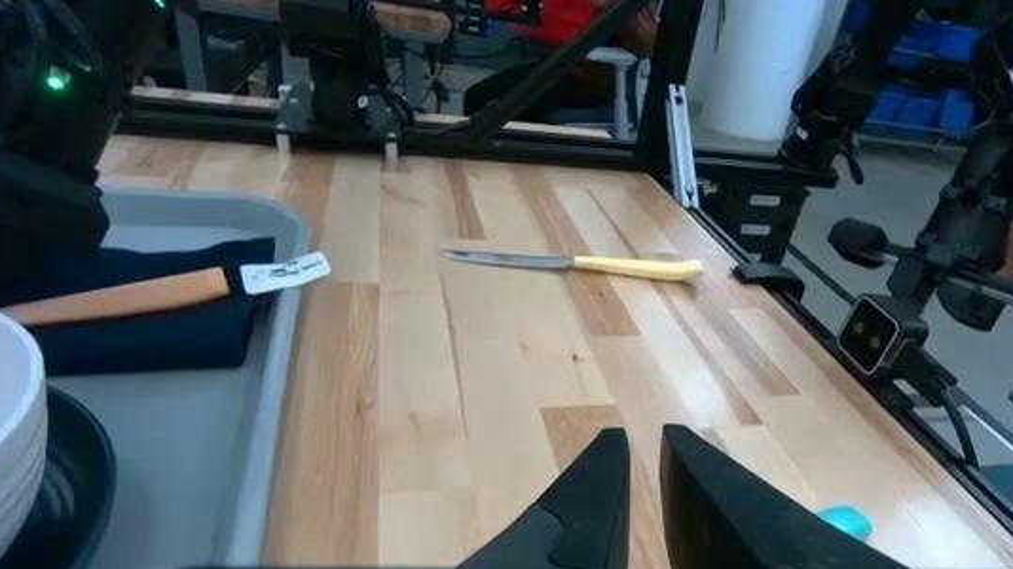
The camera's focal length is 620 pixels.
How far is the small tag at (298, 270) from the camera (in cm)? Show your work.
Physical span ≈ 4.9 cm
Opposite edges: (244, 281), (329, 265)
Apparent span = √((329 − 244)² + (281 − 265)²) = 86 px
Depth = focal length × physical span ÷ apparent span = 620 × 4.9 ÷ 86 = 35.3 cm
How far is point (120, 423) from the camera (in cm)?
28.7
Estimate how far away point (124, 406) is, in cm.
29.5
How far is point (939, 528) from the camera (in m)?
0.325
